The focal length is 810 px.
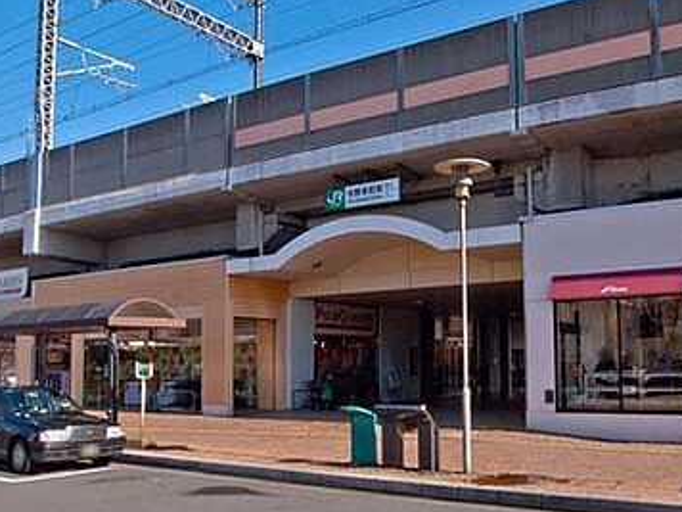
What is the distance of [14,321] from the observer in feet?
65.5

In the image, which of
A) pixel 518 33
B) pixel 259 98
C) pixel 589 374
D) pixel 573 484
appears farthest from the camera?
pixel 259 98

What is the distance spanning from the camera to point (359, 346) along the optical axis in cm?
2860

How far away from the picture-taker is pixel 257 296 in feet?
83.4

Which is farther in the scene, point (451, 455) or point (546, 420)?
point (546, 420)

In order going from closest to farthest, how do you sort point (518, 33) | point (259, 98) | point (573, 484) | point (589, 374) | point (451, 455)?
point (573, 484), point (451, 455), point (589, 374), point (518, 33), point (259, 98)

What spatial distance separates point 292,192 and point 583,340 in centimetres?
1159

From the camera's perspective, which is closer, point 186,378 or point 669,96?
point 669,96

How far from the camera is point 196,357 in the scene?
1016 inches

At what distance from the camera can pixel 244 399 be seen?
2598 cm

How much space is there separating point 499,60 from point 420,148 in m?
2.92

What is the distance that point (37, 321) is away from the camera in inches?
754

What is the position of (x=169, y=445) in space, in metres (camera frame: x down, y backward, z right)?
(3.76, -16.30, -3.36)

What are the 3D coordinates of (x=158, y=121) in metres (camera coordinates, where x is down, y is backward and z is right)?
(-4.50, -28.59, -6.11)

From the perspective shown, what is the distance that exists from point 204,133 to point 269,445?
44.7 ft

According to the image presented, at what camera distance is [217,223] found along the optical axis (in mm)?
29644

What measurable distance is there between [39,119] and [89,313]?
14.4m

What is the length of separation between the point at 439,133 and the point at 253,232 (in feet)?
27.1

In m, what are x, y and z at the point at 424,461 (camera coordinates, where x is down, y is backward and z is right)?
(2.99, -11.63, 1.22)

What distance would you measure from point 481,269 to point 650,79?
7157mm

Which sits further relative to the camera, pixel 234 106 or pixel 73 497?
pixel 234 106

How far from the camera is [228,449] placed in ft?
50.5

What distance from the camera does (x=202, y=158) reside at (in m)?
26.8
